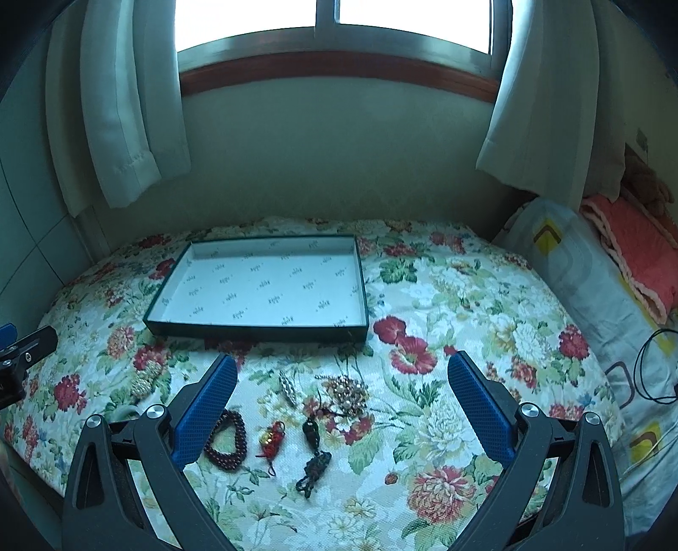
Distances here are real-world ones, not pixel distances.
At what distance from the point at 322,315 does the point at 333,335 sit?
5.3cm

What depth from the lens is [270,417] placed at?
10.02 inches

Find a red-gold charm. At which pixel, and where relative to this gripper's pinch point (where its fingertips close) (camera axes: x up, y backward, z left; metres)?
[271, 441], offset (-0.124, -0.093, 0.072)

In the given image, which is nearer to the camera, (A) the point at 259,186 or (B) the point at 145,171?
(B) the point at 145,171

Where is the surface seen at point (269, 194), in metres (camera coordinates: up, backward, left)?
(0.229, -0.622, 0.185)

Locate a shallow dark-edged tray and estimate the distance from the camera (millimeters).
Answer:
(254,331), 313 millimeters

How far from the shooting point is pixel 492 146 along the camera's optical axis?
42.8 cm

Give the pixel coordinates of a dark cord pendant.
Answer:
(319, 456)

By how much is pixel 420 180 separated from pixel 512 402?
66.4 centimetres

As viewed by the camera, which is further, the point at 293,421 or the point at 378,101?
the point at 378,101

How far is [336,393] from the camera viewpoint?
0.280 meters

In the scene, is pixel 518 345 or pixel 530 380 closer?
pixel 530 380

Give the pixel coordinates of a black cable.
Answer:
(653, 365)

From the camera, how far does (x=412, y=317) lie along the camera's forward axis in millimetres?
369

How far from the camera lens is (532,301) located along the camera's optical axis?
390 mm

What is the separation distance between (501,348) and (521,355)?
0.037 meters

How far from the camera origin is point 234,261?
46.1 centimetres

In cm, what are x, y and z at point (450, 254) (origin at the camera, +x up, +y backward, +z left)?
(5.9, -50.2, -22.4)

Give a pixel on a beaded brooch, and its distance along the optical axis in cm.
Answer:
[348, 394], 26.7 cm

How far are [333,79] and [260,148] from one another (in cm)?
23.8

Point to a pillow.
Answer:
(639, 251)

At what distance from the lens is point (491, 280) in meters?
0.433

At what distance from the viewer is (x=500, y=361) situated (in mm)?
305
